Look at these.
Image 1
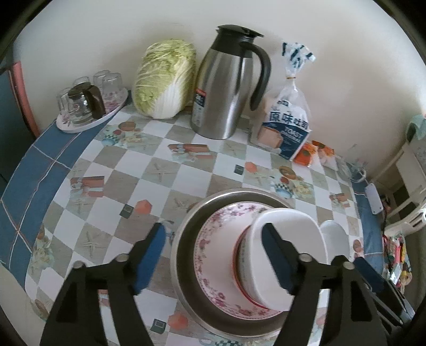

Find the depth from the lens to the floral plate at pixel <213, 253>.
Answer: 21.7 centimetres
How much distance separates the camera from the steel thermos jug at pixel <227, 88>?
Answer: 29.9 centimetres
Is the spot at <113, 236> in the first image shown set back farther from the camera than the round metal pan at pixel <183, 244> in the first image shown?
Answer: Yes
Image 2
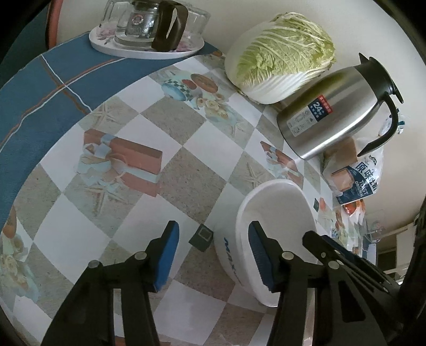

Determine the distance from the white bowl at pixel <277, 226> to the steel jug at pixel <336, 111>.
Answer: 22.3 centimetres
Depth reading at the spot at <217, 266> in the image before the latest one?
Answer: 21.2 centimetres
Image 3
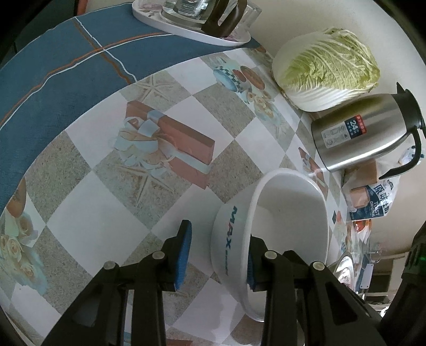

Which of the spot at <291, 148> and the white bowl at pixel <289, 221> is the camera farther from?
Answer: The spot at <291, 148>
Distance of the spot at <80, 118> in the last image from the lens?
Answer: 9.9 centimetres
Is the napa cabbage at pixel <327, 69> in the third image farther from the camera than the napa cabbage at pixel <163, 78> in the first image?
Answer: No
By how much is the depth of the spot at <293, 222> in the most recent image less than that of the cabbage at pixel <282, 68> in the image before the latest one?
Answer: 4.1 centimetres
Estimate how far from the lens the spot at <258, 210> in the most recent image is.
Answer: 15.4 centimetres
